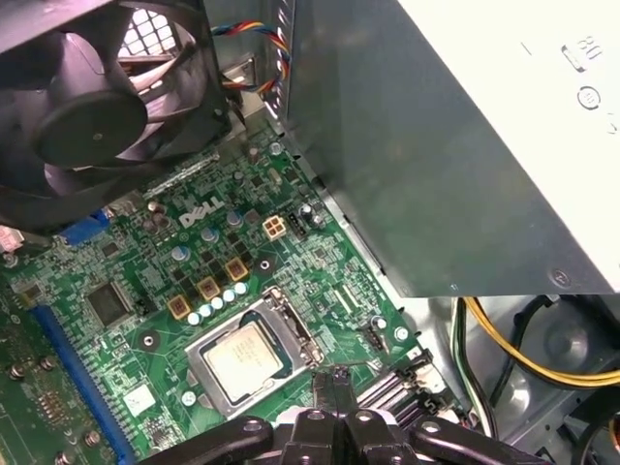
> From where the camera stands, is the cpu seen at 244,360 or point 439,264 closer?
Point 439,264
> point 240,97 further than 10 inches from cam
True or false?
False
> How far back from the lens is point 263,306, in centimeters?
21.3 centimeters
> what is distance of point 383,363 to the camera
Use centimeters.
21.8 centimeters
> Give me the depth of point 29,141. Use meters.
0.115 meters
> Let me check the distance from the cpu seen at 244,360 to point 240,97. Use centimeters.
14.0 centimeters
